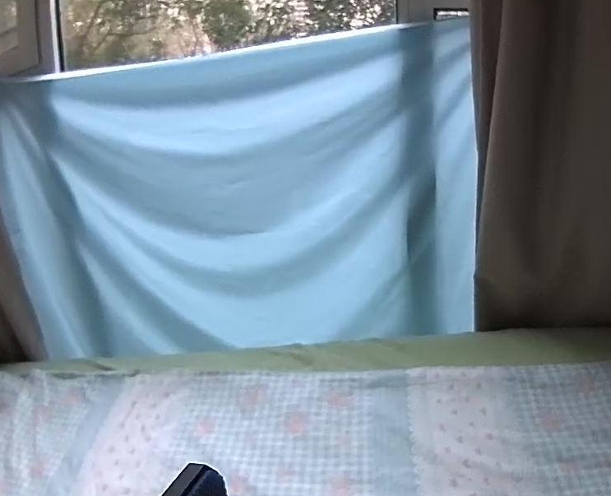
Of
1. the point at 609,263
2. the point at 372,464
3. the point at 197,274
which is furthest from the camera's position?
the point at 197,274

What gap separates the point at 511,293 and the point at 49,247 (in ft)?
3.967

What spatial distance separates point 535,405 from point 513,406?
1.53 inches

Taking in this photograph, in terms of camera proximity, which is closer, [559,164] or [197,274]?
[559,164]

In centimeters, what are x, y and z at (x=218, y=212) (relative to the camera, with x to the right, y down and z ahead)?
(-21.1, -8.7, 120.7)

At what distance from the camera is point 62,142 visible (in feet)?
3.906

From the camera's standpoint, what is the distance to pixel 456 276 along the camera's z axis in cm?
116.8

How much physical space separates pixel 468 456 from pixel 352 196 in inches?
25.51

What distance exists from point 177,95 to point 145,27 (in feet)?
0.659

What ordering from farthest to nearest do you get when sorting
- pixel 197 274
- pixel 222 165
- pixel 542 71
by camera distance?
pixel 197 274, pixel 222 165, pixel 542 71

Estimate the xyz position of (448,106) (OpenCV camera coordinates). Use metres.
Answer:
(0.297, -0.316, 1.049)

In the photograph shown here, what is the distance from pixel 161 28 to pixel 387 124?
593 mm

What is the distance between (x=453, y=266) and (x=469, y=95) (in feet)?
1.326

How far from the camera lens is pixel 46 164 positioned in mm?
1214

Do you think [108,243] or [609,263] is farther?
[108,243]

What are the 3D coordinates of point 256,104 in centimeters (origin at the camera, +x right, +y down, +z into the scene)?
(-11.9, -32.1, 110.6)

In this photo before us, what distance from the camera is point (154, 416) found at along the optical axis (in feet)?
2.989

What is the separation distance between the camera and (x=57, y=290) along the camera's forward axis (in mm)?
1366

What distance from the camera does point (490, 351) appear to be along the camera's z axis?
3.034ft

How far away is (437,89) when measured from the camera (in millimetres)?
1043

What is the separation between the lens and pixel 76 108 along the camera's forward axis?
115.7 centimetres

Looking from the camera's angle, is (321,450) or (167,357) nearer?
(321,450)

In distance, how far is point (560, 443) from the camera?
2.190 feet
